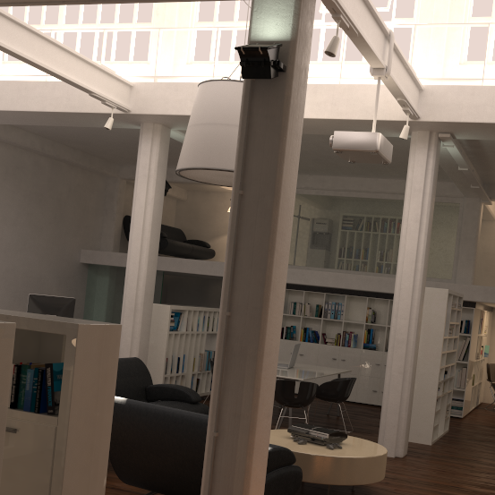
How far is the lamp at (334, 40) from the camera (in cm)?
766.2
